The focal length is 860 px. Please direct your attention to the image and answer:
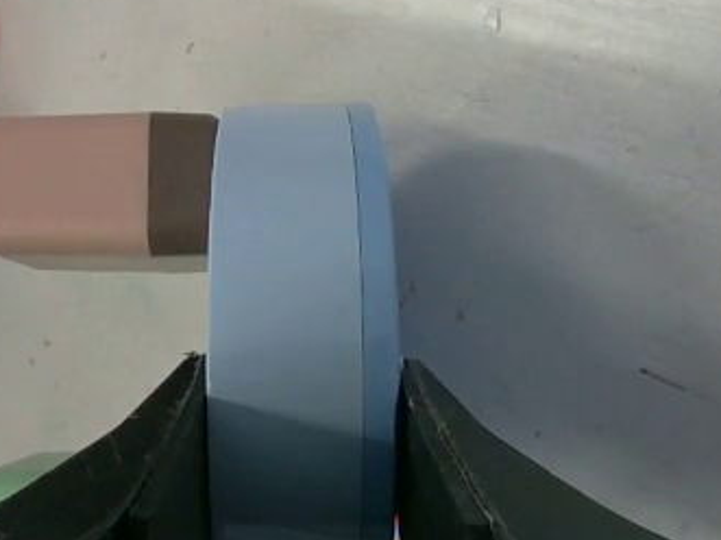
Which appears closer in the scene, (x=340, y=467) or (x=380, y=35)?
(x=340, y=467)

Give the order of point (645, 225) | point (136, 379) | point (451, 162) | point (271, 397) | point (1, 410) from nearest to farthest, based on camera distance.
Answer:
point (271, 397), point (645, 225), point (451, 162), point (136, 379), point (1, 410)

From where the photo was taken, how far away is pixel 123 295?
283 mm

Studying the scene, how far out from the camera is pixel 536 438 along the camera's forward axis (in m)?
0.19

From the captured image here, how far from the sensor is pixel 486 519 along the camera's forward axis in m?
0.08

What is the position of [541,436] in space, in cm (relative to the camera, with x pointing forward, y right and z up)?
(18.9, 3.9, -3.6)

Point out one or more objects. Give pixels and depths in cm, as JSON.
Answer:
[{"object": "peach plug", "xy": [83, 192], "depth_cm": 15.1}, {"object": "socket", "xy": [295, 207], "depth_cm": 13.0}]

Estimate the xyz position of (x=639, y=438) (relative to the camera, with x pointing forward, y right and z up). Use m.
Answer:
(0.175, 0.056, -0.034)

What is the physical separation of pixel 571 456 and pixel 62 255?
112mm

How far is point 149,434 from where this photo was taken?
0.342 feet

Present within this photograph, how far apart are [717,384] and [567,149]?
0.05m

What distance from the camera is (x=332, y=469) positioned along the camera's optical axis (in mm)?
123

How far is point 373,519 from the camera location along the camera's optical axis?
0.413 ft

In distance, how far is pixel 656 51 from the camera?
16.5 centimetres

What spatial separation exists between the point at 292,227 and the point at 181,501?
0.04 meters

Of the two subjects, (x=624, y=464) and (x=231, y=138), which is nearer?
(x=231, y=138)

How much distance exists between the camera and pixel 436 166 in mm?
199

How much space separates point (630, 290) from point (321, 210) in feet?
0.24
